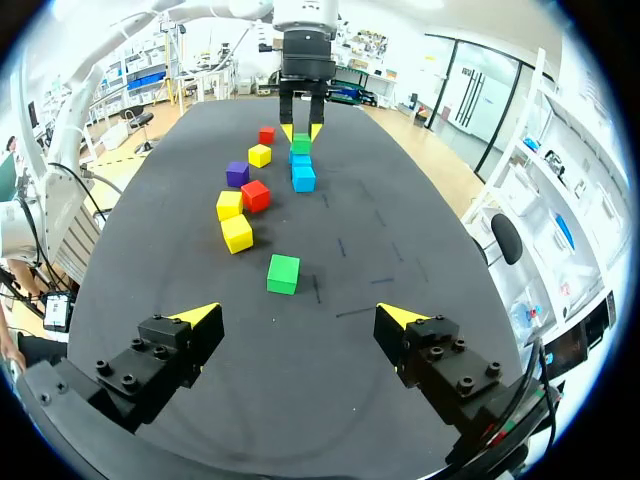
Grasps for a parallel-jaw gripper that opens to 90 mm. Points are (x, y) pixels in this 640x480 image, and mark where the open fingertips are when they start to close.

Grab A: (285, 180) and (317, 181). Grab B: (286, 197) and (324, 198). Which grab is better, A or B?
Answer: A

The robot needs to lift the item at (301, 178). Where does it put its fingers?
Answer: [[286, 184], [317, 183]]

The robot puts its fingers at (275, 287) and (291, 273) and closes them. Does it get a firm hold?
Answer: No

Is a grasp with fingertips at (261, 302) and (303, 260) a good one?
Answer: Yes

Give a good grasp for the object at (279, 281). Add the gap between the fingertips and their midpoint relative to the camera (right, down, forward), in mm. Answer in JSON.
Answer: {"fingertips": [[260, 275], [306, 283]], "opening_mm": 51, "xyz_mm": [-26, 51, 228]}

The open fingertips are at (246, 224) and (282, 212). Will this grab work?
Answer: No

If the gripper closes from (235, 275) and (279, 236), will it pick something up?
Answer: No

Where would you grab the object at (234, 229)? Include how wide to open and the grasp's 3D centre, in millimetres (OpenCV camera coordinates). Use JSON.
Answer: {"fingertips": [[218, 246], [257, 232]], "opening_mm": 53, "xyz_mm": [-86, 7, 254]}

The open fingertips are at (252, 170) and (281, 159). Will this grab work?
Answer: No

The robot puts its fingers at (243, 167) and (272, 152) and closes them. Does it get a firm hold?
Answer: Yes

